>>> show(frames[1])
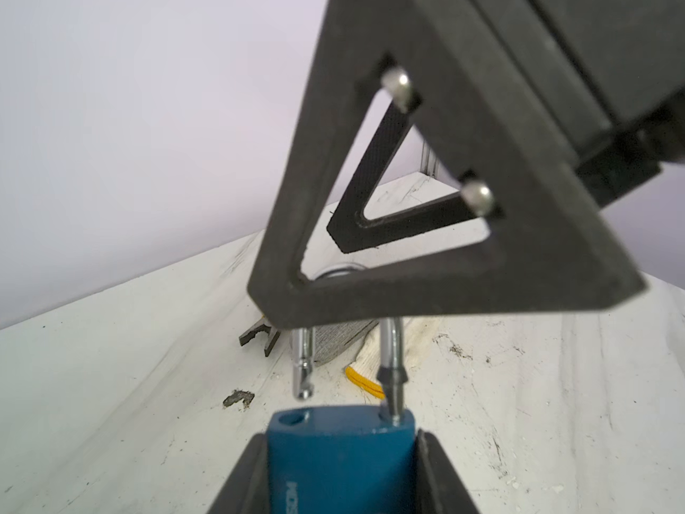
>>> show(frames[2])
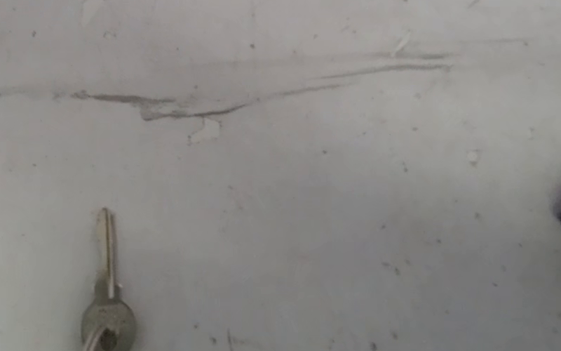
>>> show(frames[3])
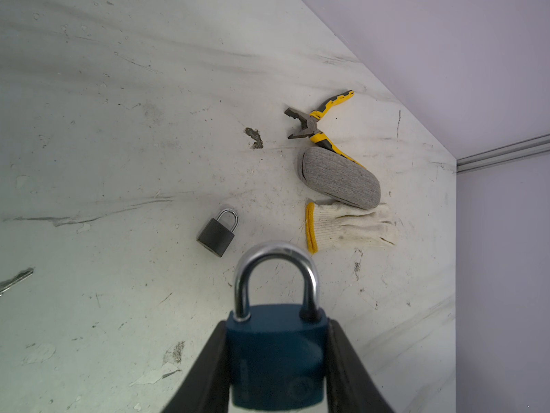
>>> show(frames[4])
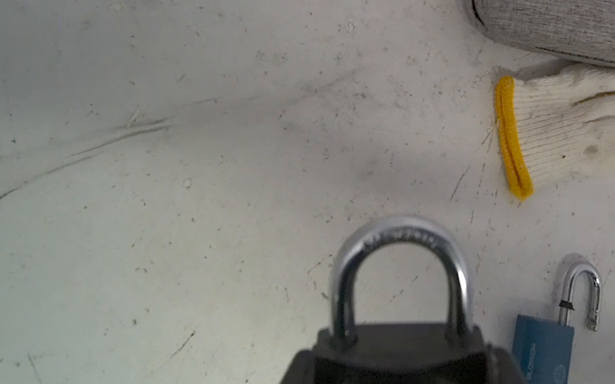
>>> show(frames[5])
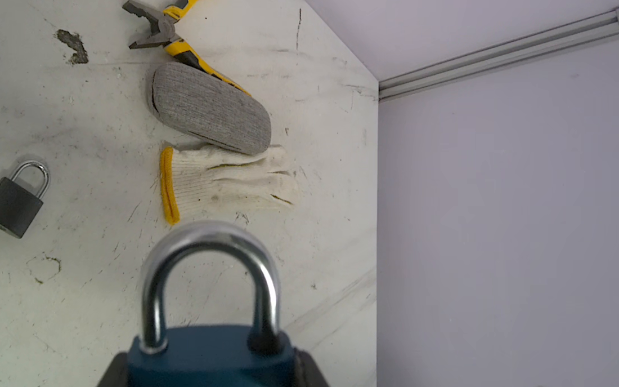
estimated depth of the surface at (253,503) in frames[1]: 0.07 metres.
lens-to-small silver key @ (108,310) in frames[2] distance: 0.13 metres.
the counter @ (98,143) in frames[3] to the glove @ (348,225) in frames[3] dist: 0.32 metres.
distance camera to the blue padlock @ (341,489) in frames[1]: 0.08 metres.
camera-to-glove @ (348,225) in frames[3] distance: 0.36 metres.
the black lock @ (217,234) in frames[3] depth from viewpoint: 0.26 metres.
